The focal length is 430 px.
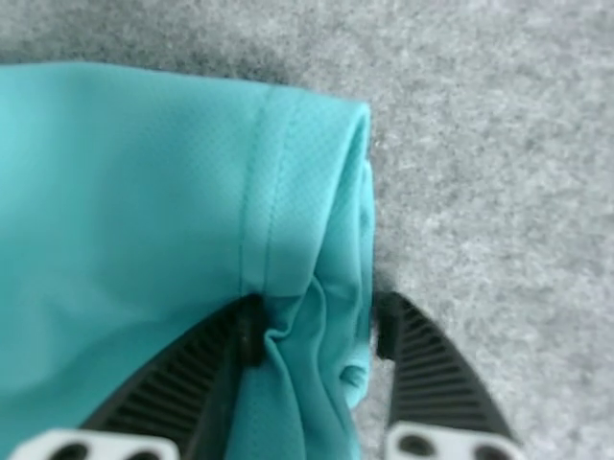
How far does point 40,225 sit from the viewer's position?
11.6 cm

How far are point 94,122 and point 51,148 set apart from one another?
1.4 centimetres

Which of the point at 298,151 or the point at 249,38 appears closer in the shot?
the point at 298,151

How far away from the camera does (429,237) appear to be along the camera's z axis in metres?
0.124

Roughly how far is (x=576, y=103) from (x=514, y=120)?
0.017m

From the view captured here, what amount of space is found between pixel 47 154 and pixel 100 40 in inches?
1.68

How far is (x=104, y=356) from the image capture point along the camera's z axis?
119mm

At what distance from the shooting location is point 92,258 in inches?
4.57

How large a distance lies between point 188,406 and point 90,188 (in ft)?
0.201

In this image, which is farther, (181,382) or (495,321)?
(495,321)

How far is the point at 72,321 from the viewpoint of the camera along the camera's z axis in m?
0.119

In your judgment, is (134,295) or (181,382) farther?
(134,295)

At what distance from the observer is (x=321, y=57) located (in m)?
0.126

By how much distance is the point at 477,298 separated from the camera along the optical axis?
0.123 metres

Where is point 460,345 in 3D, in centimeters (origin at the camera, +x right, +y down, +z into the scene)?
(4.5, 3.4, 12.4)

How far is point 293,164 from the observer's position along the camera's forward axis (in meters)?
0.103

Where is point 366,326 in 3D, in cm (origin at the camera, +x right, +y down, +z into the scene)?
(1.7, 2.6, 11.3)

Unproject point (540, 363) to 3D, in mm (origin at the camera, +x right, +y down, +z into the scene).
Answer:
(67, 39, 122)

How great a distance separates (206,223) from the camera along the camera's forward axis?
0.358ft

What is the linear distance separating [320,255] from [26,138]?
0.268 ft

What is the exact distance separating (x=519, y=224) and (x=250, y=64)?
0.089 m
